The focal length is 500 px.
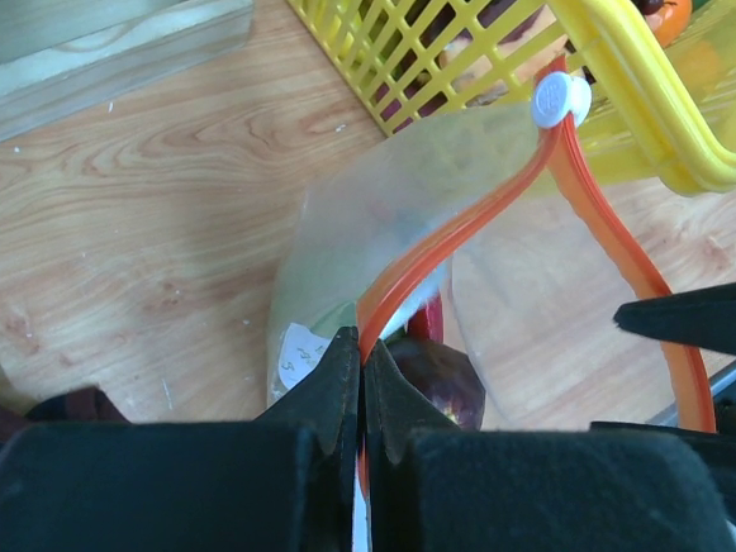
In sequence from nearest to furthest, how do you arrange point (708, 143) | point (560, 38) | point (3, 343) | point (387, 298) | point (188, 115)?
point (387, 298) → point (708, 143) → point (560, 38) → point (3, 343) → point (188, 115)

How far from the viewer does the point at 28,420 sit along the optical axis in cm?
27.6

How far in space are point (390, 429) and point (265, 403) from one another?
0.295 m

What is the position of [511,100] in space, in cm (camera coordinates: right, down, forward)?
(7.5, -9.2, 26.0)

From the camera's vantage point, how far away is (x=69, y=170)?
325 mm

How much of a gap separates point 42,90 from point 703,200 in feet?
2.022

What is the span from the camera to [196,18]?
1.026 ft

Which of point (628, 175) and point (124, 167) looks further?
point (124, 167)

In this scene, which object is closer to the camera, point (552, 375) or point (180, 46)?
point (180, 46)

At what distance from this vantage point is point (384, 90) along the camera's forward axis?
0.362m

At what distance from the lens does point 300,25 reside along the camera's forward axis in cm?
39.4

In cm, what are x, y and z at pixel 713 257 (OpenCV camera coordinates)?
(37.8, -2.0, 53.8)

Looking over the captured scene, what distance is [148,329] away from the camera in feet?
1.089

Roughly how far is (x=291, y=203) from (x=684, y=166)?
25.7 centimetres

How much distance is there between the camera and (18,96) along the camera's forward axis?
0.280m

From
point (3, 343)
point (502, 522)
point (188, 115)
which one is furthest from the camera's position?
point (188, 115)

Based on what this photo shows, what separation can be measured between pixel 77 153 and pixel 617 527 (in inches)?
14.83

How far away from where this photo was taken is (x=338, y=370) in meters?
0.110

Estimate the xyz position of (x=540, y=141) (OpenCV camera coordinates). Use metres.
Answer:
(0.051, -0.040, 0.147)

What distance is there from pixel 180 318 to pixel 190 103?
156 mm

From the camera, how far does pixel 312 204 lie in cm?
36.4

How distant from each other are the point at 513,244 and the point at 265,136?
0.233 metres
